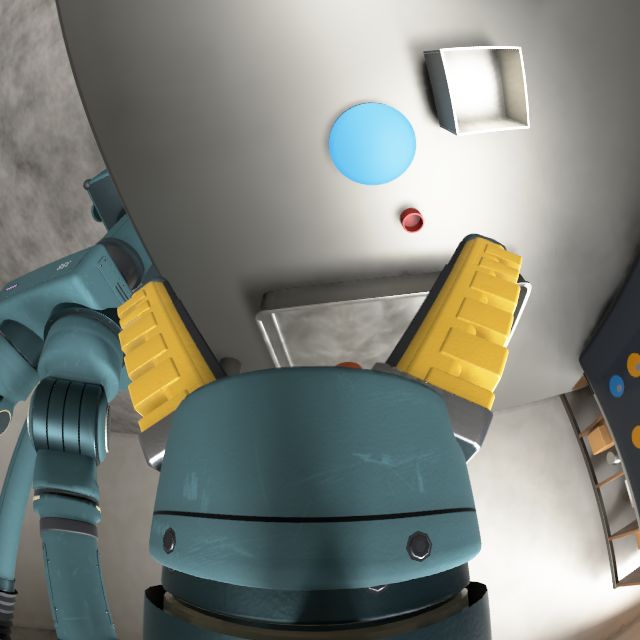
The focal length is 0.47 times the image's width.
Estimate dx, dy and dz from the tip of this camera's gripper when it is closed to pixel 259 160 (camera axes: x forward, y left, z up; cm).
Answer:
(22.2, 7.3, 18.4)

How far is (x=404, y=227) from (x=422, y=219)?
28mm

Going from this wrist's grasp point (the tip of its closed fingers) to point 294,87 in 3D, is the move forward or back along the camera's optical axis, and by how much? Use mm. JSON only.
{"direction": "forward", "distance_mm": 156}

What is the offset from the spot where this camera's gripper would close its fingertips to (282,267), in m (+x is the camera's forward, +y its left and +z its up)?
(0.343, 0.055, 0.066)

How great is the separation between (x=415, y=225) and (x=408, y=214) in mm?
33

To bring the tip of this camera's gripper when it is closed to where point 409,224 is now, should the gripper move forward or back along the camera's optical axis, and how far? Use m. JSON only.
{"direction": "forward", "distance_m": 0.288}

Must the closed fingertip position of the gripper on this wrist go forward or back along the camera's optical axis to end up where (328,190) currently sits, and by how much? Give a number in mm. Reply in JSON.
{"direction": "forward", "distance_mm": 255}

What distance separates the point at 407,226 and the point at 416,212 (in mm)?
32

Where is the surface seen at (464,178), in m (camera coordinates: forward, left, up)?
(0.351, -0.197, 0.193)

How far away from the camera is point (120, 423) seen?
3.023 meters

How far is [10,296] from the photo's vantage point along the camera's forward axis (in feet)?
1.194

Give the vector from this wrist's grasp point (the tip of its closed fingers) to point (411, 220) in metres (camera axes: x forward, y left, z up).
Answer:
(0.283, -0.132, 0.126)

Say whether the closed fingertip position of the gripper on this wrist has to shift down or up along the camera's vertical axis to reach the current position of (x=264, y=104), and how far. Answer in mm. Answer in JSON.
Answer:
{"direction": "up", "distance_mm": 235}

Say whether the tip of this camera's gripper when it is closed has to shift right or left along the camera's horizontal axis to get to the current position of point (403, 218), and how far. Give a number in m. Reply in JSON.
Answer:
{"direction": "right", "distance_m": 0.115}

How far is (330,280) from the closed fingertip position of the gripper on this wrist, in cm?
36.7

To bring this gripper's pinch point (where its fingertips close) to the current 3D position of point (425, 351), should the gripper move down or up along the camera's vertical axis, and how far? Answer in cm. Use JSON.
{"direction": "down", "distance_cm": 2.2}

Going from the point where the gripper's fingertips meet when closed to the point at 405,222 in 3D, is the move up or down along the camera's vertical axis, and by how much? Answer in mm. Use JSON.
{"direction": "up", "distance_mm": 123}

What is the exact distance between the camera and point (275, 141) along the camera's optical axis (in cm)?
32.2

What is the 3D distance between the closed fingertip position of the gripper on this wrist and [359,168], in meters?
0.286

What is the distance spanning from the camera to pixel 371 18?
0.690ft
